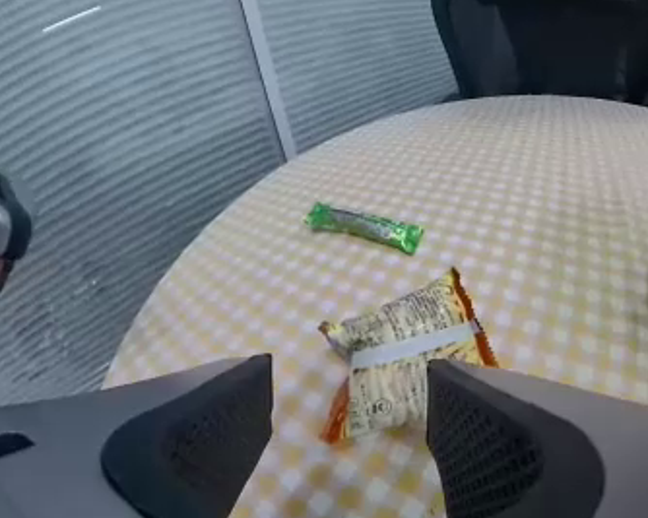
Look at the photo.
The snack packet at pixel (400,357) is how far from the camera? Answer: 138 millimetres
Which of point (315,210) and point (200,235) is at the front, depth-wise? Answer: point (315,210)
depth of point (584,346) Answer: 144 millimetres
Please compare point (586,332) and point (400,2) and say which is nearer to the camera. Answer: point (586,332)
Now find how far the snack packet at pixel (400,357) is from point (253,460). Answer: 78 millimetres
